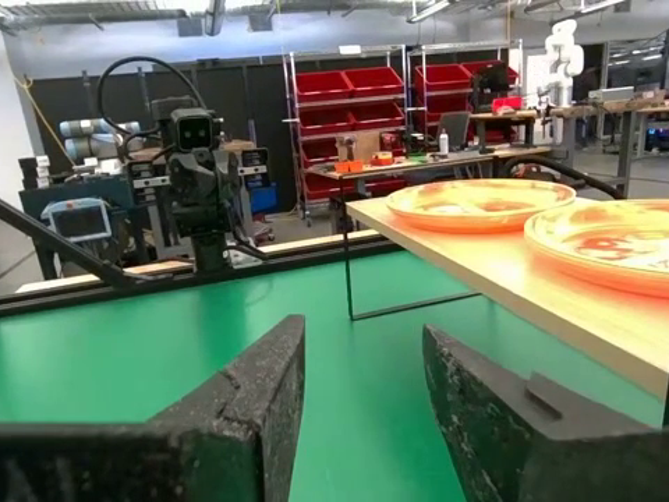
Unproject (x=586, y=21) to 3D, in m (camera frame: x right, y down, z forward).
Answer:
(2.835, -2.592, 5.190)

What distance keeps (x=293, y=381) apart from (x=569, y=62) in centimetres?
361.5

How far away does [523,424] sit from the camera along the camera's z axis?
62 millimetres

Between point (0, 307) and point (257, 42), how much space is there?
182.70 inches

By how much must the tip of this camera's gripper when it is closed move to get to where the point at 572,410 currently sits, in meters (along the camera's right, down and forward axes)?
(0.027, 0.003, -0.047)

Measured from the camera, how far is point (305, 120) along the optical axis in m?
3.88

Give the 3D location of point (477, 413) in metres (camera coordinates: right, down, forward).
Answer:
(0.024, 0.027, 0.076)

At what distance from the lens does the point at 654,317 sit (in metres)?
0.20

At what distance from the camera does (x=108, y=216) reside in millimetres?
2364

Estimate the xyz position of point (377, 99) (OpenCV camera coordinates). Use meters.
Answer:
(0.365, -1.320, 3.953)

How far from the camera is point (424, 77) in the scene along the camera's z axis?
13.377 ft

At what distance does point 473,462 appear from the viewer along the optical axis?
0.08 metres

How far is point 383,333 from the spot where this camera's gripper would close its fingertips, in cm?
40.3

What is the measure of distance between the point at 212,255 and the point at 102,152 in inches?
79.57

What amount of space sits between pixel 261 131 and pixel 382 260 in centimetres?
350.8

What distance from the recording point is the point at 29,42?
13.727 ft

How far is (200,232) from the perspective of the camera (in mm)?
703

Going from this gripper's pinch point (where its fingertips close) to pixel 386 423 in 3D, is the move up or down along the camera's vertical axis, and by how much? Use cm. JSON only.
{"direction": "down", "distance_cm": 11.7}

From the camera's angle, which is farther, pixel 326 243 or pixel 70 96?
pixel 70 96

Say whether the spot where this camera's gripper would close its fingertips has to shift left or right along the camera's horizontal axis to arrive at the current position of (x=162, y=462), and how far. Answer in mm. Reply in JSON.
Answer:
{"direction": "left", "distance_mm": 19}

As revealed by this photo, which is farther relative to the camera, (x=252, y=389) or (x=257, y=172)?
(x=257, y=172)

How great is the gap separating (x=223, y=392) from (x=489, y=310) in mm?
521

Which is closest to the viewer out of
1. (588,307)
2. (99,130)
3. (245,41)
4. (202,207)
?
(588,307)

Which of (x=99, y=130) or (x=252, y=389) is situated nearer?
(x=252, y=389)

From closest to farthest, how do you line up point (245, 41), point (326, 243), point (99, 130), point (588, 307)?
1. point (588, 307)
2. point (326, 243)
3. point (99, 130)
4. point (245, 41)

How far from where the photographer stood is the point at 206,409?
0.06 m

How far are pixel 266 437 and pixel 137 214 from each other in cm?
283.5
